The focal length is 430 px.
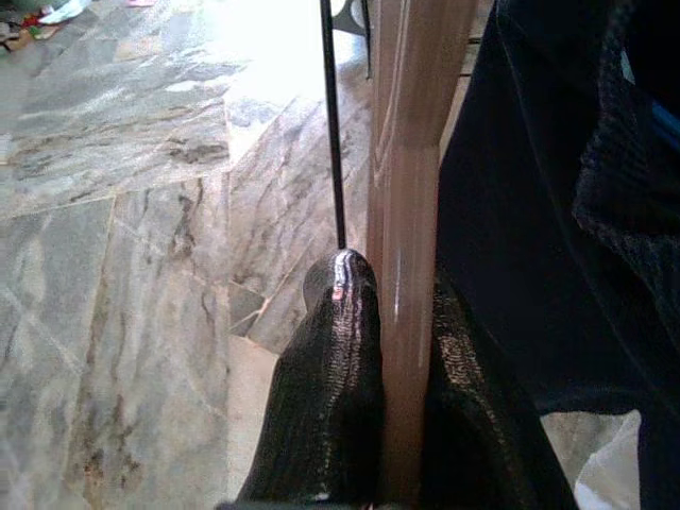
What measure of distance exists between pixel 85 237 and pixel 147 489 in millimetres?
603

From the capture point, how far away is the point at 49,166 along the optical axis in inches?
46.69

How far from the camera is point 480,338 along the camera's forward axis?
2.47 inches

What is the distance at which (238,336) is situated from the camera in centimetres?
88.0

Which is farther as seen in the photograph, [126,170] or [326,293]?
[126,170]

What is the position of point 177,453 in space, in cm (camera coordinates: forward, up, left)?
(78.2, -36.1, 29.2)

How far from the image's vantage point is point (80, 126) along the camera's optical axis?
1.26m

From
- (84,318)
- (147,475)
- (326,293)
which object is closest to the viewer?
(326,293)

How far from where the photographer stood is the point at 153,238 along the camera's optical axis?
1.02 meters

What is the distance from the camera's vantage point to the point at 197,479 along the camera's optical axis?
756 mm

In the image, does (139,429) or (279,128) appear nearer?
(139,429)

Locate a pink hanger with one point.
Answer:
(409, 202)

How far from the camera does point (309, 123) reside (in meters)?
1.17

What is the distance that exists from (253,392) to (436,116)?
83.2cm

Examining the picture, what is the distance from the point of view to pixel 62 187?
1141mm

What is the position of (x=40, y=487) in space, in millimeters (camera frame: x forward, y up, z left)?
(781, -419, 535)

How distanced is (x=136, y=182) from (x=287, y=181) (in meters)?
0.40

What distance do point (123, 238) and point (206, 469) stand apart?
1.865 ft
